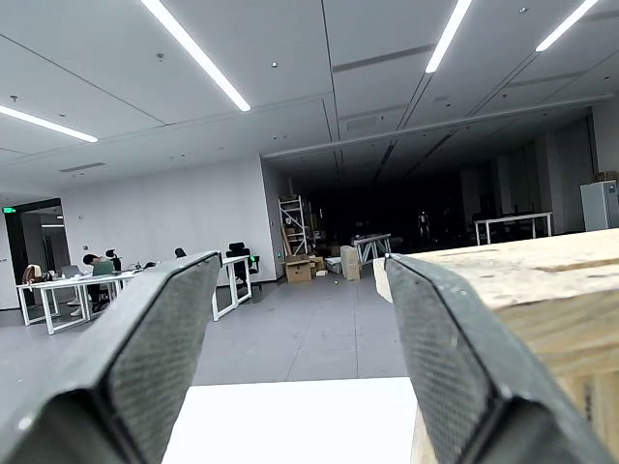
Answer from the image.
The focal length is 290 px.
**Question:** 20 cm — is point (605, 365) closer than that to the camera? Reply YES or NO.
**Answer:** YES.

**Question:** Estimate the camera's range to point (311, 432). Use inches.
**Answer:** Approx. 14.7 in.

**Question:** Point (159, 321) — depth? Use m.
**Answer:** Approx. 0.064 m.

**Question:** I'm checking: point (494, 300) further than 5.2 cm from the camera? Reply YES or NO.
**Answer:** YES.

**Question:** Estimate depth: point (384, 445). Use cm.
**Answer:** Approx. 33.9 cm.

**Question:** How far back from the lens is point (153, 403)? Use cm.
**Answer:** Approx. 6.0 cm.

